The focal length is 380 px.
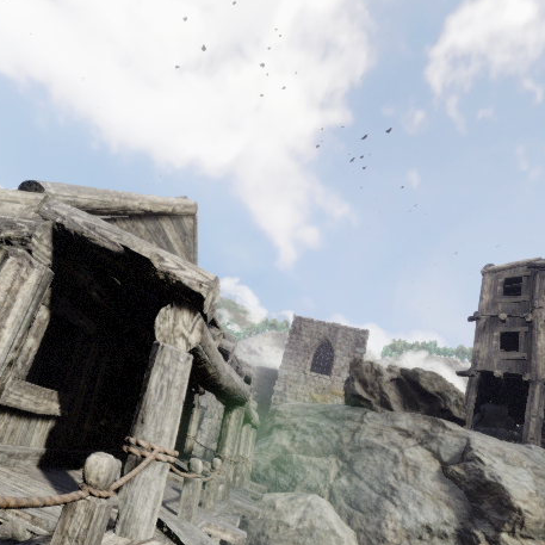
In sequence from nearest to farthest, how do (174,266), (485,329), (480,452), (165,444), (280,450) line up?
(165,444) → (174,266) → (480,452) → (280,450) → (485,329)

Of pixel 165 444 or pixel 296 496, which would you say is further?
pixel 296 496

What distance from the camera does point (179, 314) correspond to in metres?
4.05

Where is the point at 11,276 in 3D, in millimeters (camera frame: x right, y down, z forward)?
(-2826, 46, 3940)

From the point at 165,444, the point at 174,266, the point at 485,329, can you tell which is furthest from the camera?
the point at 485,329

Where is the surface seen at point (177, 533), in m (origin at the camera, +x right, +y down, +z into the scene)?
(-1.01, 2.75, 3.76)

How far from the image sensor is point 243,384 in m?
7.34

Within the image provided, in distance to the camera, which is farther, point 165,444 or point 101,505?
point 165,444

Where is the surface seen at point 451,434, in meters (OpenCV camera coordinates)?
(5.46, 5.05, 11.82)

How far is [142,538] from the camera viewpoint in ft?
9.63

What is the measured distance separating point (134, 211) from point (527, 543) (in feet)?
37.8

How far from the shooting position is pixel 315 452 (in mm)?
13731

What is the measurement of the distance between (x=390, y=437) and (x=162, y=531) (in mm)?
10407

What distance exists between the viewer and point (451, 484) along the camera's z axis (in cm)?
1051

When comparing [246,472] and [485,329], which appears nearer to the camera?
[246,472]

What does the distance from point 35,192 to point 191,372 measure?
300cm

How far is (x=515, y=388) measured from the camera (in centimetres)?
1793

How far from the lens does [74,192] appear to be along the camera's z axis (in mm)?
5252

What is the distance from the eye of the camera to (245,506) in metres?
7.01

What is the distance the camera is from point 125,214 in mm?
6716

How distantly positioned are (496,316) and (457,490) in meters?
10.3

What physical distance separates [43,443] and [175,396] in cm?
281

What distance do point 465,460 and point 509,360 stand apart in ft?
26.4
